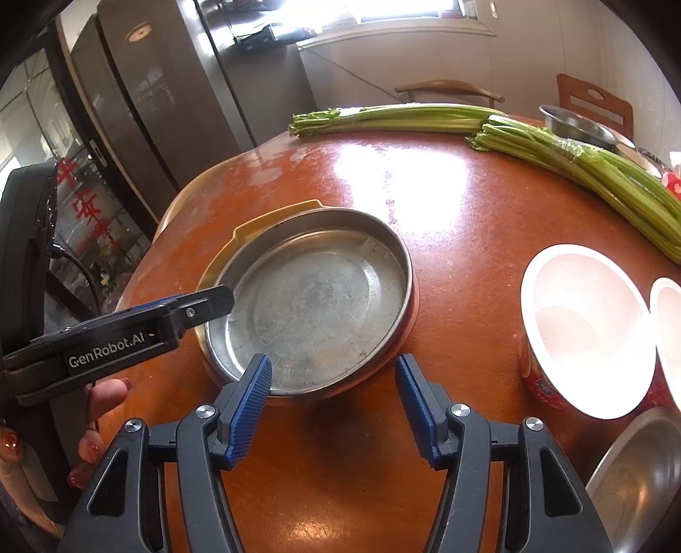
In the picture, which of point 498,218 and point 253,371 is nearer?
point 253,371

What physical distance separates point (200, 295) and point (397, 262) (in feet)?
0.390

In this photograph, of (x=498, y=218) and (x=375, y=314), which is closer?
(x=375, y=314)

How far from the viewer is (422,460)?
0.391ft

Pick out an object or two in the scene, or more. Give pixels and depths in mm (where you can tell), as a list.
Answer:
- steel plate [316,297]: 172 mm
- steel bowl [639,476]
- fridge [161,92]

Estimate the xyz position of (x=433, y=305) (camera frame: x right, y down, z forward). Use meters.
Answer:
(0.069, 0.010, 0.179)

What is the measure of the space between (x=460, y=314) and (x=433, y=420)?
0.115 meters

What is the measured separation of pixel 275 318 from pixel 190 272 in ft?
0.557

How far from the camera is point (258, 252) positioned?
20.2cm

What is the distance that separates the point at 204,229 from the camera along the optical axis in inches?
12.87

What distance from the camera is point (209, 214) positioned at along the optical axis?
0.353 m

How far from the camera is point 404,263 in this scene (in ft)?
0.466

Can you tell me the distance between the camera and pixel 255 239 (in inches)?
7.76

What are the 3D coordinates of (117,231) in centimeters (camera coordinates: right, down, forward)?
(-138.9, -38.0, 120.8)

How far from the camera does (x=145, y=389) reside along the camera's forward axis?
0.188 m

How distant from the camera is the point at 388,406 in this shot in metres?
0.144

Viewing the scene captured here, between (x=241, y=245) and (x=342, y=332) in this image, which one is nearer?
(x=342, y=332)

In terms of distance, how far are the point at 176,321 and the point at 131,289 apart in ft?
0.956
